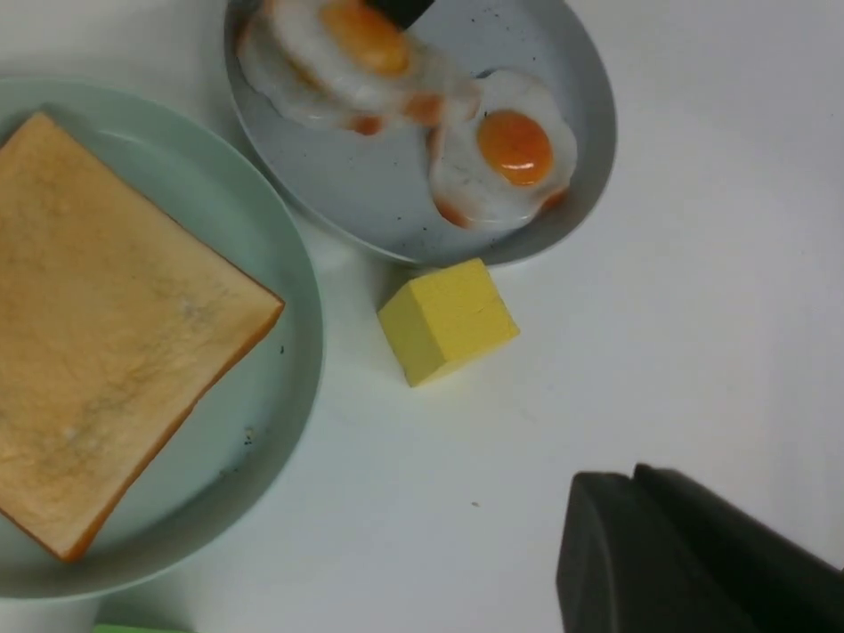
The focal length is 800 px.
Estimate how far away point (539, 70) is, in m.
0.400
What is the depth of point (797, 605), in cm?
8.6
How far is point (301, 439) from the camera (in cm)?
28.3
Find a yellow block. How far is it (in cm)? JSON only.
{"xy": [446, 319], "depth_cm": 30.1}
